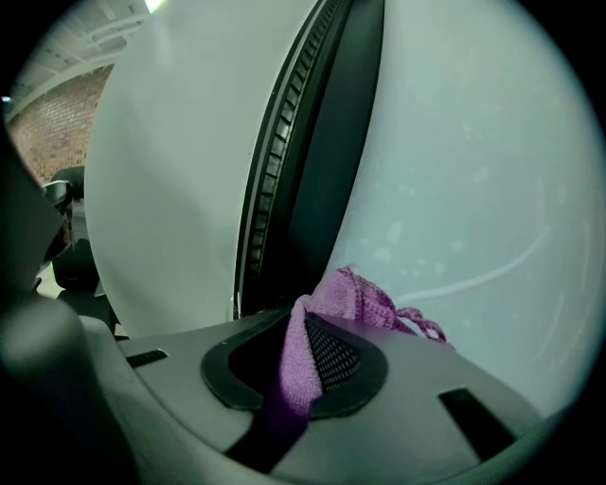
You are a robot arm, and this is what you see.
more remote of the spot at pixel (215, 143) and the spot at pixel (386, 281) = the spot at pixel (215, 143)
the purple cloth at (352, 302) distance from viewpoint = 101 mm
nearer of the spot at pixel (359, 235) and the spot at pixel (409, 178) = the spot at pixel (409, 178)
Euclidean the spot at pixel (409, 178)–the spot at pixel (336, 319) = 111 mm
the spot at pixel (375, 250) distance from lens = 100 mm
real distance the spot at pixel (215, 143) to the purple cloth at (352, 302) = 239 mm
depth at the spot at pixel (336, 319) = 96 mm
